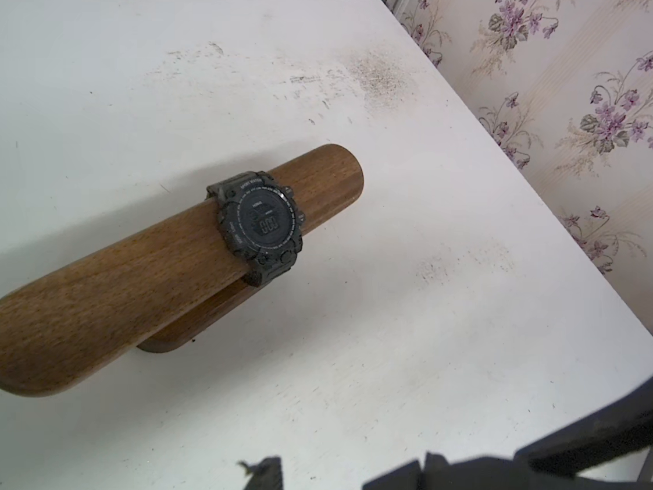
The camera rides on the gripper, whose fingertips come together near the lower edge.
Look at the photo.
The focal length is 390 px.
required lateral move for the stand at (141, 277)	left
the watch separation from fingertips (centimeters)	17.1
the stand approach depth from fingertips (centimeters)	11.9
